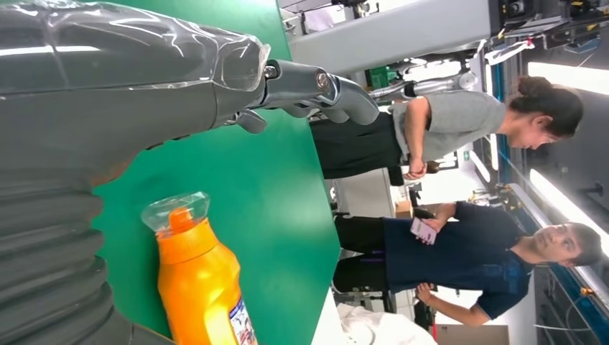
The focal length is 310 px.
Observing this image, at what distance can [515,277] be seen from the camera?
4.699ft

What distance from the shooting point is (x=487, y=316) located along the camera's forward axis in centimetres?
148.6

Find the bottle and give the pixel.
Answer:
[201,280]
